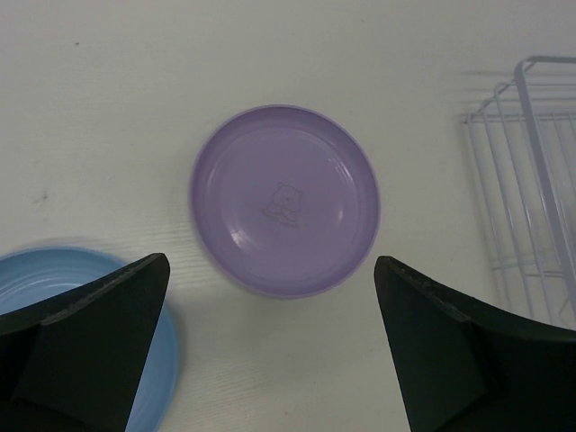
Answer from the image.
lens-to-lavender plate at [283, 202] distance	37.3 centimeters.
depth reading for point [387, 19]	45.1 centimeters.
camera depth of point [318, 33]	42.1 centimeters.
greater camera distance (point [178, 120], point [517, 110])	Point [517, 110].
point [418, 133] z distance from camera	43.3 centimeters.
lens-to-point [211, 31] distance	38.8 centimeters.
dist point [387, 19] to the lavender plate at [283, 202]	28.8 centimeters.
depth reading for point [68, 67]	34.4 centimeters.
